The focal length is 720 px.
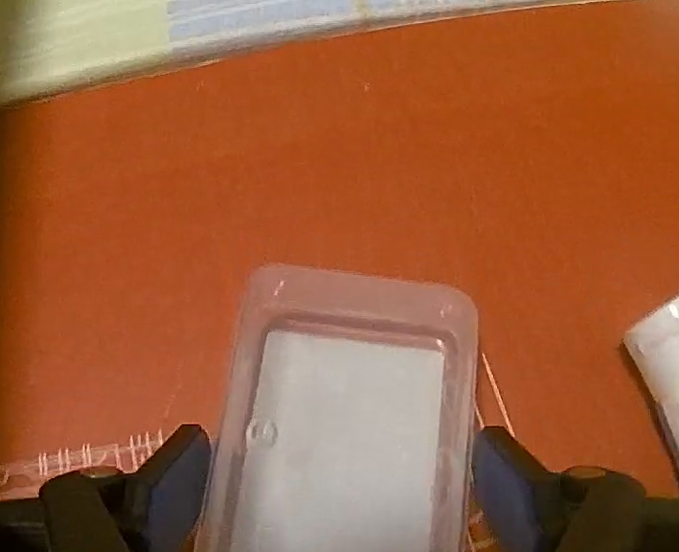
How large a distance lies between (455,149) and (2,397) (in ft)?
0.515

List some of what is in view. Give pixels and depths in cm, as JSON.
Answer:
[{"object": "red printed sheet", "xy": [553, 157], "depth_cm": 22.4}]

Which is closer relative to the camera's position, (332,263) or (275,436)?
(275,436)

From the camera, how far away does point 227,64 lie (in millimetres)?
241

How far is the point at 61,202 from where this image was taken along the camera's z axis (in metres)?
0.213

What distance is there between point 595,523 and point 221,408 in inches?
4.06

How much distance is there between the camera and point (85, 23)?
24.9 cm

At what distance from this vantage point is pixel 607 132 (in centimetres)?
23.1

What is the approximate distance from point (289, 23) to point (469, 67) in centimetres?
6.7

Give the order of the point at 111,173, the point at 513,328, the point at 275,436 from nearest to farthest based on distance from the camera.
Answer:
the point at 275,436
the point at 513,328
the point at 111,173

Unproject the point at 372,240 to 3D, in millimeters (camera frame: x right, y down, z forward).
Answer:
(9, -11, 209)

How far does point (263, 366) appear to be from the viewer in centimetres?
17.4

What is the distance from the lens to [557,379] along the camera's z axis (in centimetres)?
18.9

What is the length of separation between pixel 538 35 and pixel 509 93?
0.115 ft

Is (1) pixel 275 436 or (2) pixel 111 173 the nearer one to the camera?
(1) pixel 275 436

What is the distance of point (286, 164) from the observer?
221mm

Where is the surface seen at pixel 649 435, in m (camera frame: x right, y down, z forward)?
(0.085, 0.044, 0.180)

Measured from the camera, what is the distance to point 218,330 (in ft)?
0.637
